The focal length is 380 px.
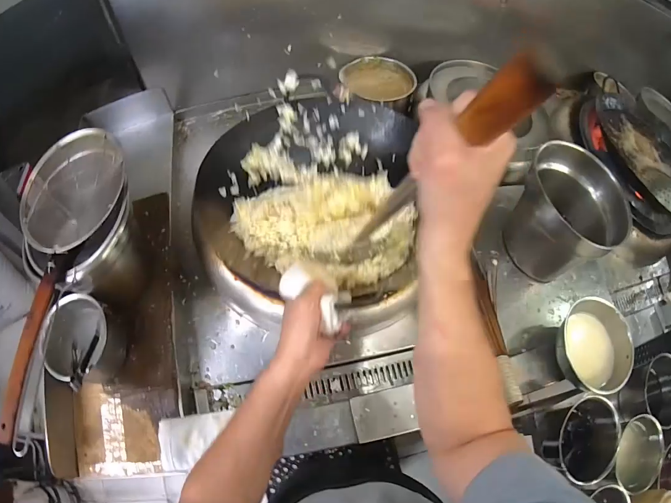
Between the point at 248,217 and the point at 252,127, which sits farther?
the point at 252,127

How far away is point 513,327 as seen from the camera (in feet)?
2.238

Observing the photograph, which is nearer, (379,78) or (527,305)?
(527,305)

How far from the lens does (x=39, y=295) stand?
44.3cm

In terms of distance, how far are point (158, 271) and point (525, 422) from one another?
2.532 ft

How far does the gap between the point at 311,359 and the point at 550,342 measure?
21.38 inches

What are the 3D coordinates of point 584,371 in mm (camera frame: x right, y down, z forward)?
(450, 193, 542)

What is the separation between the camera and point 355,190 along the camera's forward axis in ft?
1.956

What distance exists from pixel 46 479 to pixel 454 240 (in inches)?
64.63

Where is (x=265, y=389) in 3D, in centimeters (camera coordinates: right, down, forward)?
(-7.6, 15.1, 38.9)

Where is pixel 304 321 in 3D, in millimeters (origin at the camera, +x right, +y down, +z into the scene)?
(-34, 77, 415)

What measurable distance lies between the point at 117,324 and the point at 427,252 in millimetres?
614

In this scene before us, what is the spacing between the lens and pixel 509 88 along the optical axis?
0.181 meters

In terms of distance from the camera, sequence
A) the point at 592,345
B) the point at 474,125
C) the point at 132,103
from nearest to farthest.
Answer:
the point at 474,125 → the point at 592,345 → the point at 132,103

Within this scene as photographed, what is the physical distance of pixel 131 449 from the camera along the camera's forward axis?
0.534 metres

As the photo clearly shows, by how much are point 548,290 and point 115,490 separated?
1.532 meters

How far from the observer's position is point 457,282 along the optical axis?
11.30 inches

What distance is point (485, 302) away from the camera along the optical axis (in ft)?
2.194

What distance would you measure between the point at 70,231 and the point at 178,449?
41.4 centimetres

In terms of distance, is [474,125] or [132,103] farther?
[132,103]

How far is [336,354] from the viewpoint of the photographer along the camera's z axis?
70.7cm

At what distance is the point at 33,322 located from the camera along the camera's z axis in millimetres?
409

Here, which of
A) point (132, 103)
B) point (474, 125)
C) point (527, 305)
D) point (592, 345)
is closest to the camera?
point (474, 125)
